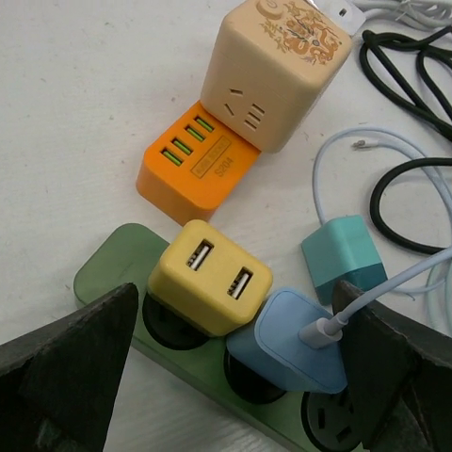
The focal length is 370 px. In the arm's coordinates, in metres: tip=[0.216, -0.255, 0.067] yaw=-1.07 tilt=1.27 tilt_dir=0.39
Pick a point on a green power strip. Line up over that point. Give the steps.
Green power strip: pixel (129, 254)
Spot straight below the gripper: (235, 289)
Gap right in the image ≈ -0.042 m
Gap up in the image ≈ 0.021 m
Image right, in the arm's axes = (cos(yaw), sin(yaw)) = (cos(-1.07), sin(-1.07)) = (0.480, -0.877)
Image up, in the arm's axes = (-sin(yaw), cos(yaw)) = (0.877, 0.480)
Move = gap right × image right + gap up × image up = -0.042 × (0.480, -0.877) + 0.021 × (0.877, 0.480) = (-0.002, 0.047) m
Target = tip + move = (0.216, -0.255) + (-0.002, 0.047) = (0.214, -0.208) m
Distance to move = √((-0.002)² + 0.047²) = 0.047 m
Lined up before the move (within 0.02 m)? 0.047 ≥ 0.02, so no
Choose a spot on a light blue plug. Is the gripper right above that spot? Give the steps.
Light blue plug: pixel (266, 346)
Spot straight below the gripper: (235, 289)
Gap right in the image ≈ 0.009 m
Gap up in the image ≈ -0.022 m
Image right, in the arm's axes = (cos(yaw), sin(yaw)) = (cos(-1.07), sin(-1.07)) = (0.480, -0.877)
Image up, in the arm's axes = (-sin(yaw), cos(yaw)) = (0.877, 0.480)
Move = gap right × image right + gap up × image up = 0.009 × (0.480, -0.877) + (-0.022) × (0.877, 0.480) = (-0.015, -0.018) m
Target = tip + move = (0.216, -0.255) + (-0.015, -0.018) = (0.201, -0.273) m
Distance to move = √((-0.015)² + (-0.018)²) = 0.023 m
Lined up (within 0.02 m)? 0.023 ≥ 0.02, so no
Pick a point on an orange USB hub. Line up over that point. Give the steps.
Orange USB hub: pixel (194, 165)
Spot straight below the gripper: (235, 289)
Gap right in the image ≈ -0.016 m
Gap up in the image ≈ 0.075 m
Image right, in the arm's axes = (cos(yaw), sin(yaw)) = (cos(-1.07), sin(-1.07)) = (0.480, -0.877)
Image up, in the arm's axes = (-sin(yaw), cos(yaw)) = (0.877, 0.480)
Move = gap right × image right + gap up × image up = -0.016 × (0.480, -0.877) + 0.075 × (0.877, 0.480) = (0.058, 0.050) m
Target = tip + move = (0.216, -0.255) + (0.058, 0.050) = (0.274, -0.205) m
Distance to move = √(0.058² + 0.050²) = 0.077 m
Lined up before the move (within 0.02 m)? 0.077 ≥ 0.02, so no
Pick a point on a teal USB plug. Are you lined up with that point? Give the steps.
Teal USB plug: pixel (340, 251)
Spot straight below the gripper: (235, 289)
Gap right in the image ≈ 0.069 m
Gap up in the image ≈ 0.034 m
Image right, in the arm's axes = (cos(yaw), sin(yaw)) = (cos(-1.07), sin(-1.07)) = (0.480, -0.877)
Image up, in the arm's axes = (-sin(yaw), cos(yaw)) = (0.877, 0.480)
Move = gap right × image right + gap up × image up = 0.069 × (0.480, -0.877) + 0.034 × (0.877, 0.480) = (0.063, -0.044) m
Target = tip + move = (0.216, -0.255) + (0.063, -0.044) = (0.279, -0.299) m
Distance to move = √(0.063² + (-0.044)²) = 0.077 m
Lined up (within 0.02 m)? 0.077 ≥ 0.02, so no
